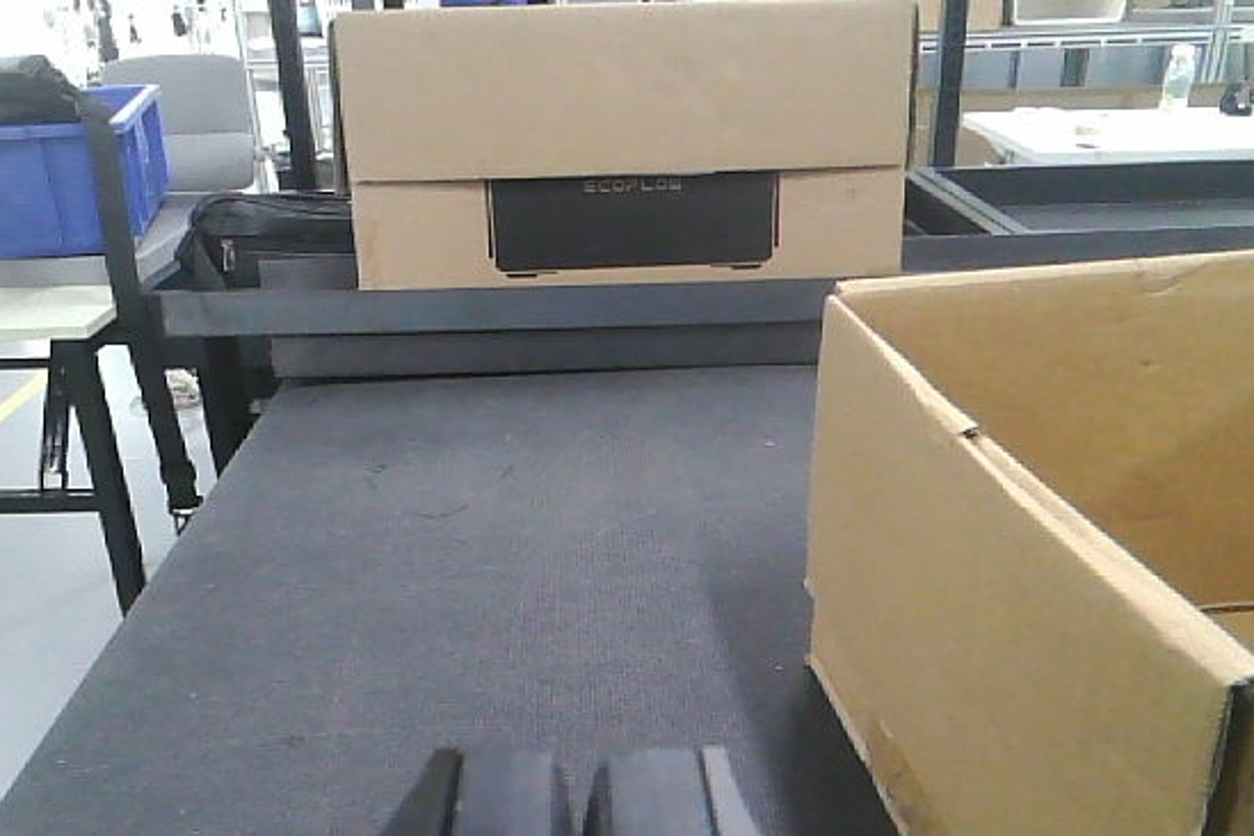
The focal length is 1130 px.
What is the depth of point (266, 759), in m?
0.53
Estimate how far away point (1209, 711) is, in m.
0.25
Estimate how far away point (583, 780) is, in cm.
50.5
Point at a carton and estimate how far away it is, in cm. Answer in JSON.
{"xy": [595, 142], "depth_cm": 95.6}
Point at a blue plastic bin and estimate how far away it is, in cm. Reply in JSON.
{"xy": [17, 181], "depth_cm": 141.5}
